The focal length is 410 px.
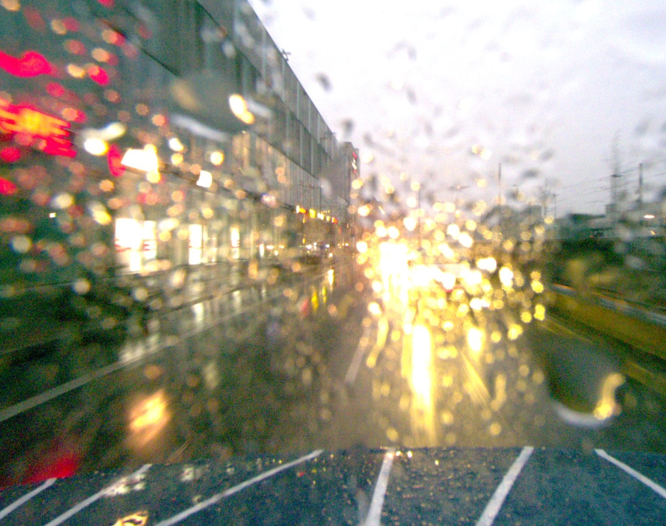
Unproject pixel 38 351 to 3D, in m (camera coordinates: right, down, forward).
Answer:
(-4.54, 1.37, 7.27)

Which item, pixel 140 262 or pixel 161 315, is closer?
pixel 161 315

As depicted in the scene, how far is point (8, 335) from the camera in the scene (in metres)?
8.57

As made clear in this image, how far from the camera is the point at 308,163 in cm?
4464

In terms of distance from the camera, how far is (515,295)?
32.0ft

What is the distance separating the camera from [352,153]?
258ft

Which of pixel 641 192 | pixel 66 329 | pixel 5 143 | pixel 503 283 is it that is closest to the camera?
pixel 66 329

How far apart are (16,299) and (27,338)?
5145 mm

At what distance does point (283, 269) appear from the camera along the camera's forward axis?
22.1m

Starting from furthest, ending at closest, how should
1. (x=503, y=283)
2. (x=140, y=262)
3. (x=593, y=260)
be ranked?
(x=140, y=262), (x=503, y=283), (x=593, y=260)

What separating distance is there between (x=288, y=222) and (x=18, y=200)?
25181mm

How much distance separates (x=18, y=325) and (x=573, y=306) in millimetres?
10792

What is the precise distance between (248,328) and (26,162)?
8806 mm

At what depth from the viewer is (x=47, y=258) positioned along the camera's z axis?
13.3m

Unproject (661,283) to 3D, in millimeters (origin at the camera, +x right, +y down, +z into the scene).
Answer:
(10892, 712, 11997)

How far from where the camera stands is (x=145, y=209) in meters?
17.6

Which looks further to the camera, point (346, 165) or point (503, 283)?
point (346, 165)

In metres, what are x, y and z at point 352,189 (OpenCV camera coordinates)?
(4.51, -14.51, 79.54)

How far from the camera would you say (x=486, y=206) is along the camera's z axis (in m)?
46.2

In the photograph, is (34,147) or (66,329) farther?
(34,147)

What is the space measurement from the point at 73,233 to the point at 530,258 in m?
13.7

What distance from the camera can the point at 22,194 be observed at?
41.2 ft

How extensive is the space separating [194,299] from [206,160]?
11.5 metres
